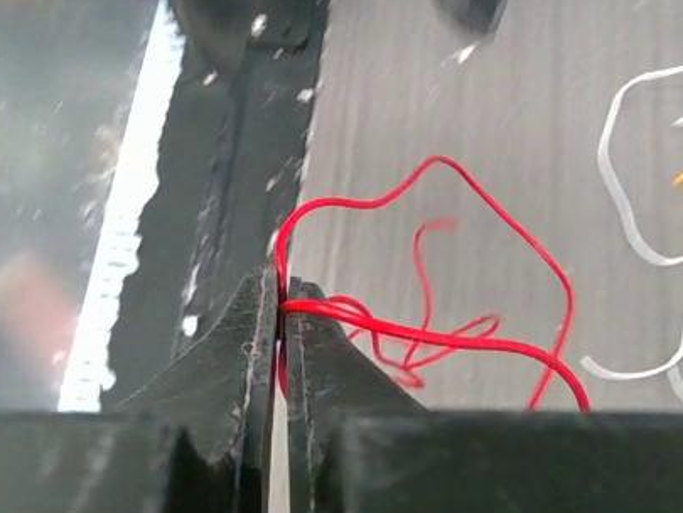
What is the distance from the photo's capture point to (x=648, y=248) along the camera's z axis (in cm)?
46.6

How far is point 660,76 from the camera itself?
499mm

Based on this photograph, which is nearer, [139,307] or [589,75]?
[139,307]

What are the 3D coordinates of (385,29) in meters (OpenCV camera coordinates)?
(0.031, -0.164, 0.519)

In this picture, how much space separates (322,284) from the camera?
1.544 ft

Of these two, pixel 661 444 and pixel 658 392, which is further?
pixel 658 392

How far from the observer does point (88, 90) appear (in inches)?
20.28

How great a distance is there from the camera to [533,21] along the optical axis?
0.515 m

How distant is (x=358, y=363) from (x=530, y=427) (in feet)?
0.209

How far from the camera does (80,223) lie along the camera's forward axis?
1.596 feet

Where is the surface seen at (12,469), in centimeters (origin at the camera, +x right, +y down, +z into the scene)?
(-1.5, 1.0, 3.3)

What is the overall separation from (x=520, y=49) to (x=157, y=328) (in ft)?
1.022

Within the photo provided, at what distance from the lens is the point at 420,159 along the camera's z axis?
1.610 ft

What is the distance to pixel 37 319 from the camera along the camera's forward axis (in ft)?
1.543

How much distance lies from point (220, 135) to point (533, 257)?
0.224m

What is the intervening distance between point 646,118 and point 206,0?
0.409 metres

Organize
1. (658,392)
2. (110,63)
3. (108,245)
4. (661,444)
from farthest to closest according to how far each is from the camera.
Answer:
(110,63)
(108,245)
(658,392)
(661,444)
